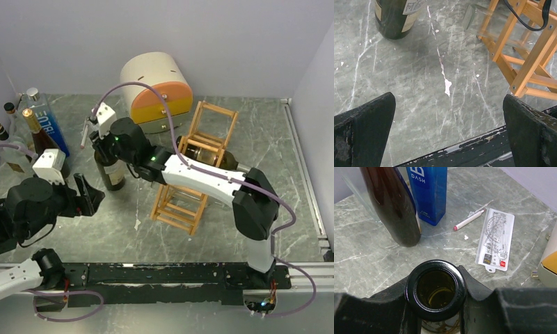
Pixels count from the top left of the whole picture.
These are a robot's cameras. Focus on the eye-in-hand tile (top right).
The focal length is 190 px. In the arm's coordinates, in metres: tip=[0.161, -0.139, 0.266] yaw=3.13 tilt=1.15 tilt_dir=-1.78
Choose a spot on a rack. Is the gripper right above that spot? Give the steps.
Rack: pixel (535, 49)
Spot straight below the gripper: (399, 107)
Gap right in the picture ~ 0.155 m
Gap up in the picture ~ 0.080 m
Picture right, in the arm's axes = (cos(yaw), sin(yaw)) = (cos(3.13), sin(3.13)) = (-1.000, 0.012)
Picture up, in the arm's axes = (-sin(yaw), cos(yaw)) = (-0.012, -1.000)
Move = gap right * picture right + gap up * picture up = 0.155 * (-1.000, 0.012) + 0.080 * (-0.012, -1.000) = (-0.156, -0.078) m
Goal = tip + move = (0.161, -0.139) + (-0.156, -0.078) = (0.005, -0.217) m
Distance to move = sqrt((-0.156)**2 + (-0.078)**2) = 0.174 m
Lined up (within 0.02 m)? 0.174 >= 0.02, so no
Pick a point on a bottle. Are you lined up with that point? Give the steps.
Bottle: pixel (397, 8)
Spot straight below the gripper: (399, 107)
Gap right in the picture ~ -0.034 m
Gap up in the picture ~ 0.133 m
Picture right, in the arm's axes = (cos(yaw), sin(yaw)) = (cos(3.13), sin(3.13)) = (-1.000, 0.012)
Picture up, in the arm's axes = (-sin(yaw), cos(yaw)) = (-0.012, -1.000)
Move = gap right * picture right + gap up * picture up = -0.034 * (-1.000, 0.012) + 0.133 * (-0.012, -1.000) = (0.032, -0.133) m
Goal = tip + move = (0.161, -0.139) + (0.032, -0.133) = (0.193, -0.272) m
Distance to move = sqrt(0.032**2 + (-0.133)**2) = 0.137 m
Lined up (within 0.02 m)? 0.137 >= 0.02, so no
